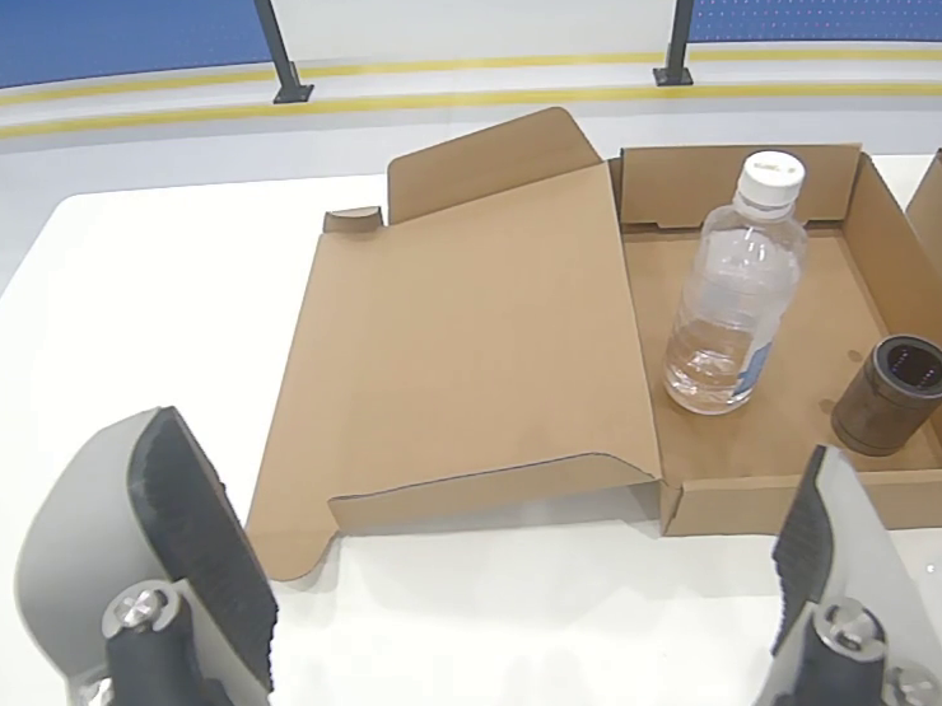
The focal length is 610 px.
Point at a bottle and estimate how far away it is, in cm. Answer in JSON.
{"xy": [749, 262], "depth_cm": 32.5}
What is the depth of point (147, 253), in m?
0.58
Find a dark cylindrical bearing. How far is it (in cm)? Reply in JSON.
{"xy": [906, 374], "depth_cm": 38.4}
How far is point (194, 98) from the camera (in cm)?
233.8
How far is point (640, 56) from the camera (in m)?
2.29
